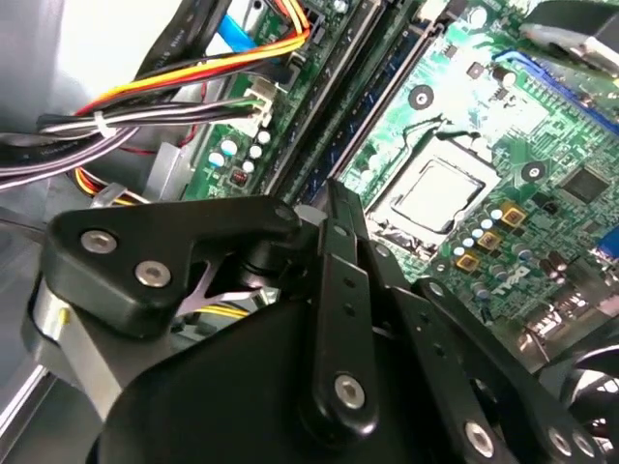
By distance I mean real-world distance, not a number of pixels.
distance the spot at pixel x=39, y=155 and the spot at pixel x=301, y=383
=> About 129 millimeters.
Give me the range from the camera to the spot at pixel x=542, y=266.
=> About 233 millimeters.
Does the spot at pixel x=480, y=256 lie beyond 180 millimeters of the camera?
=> Yes.
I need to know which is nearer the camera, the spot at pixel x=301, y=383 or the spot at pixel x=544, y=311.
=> The spot at pixel x=301, y=383.
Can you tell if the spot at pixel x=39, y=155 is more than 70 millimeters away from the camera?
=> Yes.
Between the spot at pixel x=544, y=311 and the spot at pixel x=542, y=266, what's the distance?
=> About 39 millimeters.
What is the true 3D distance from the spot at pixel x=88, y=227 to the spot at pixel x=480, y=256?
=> About 215 millimeters.
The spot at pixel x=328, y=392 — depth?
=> About 61 millimeters.
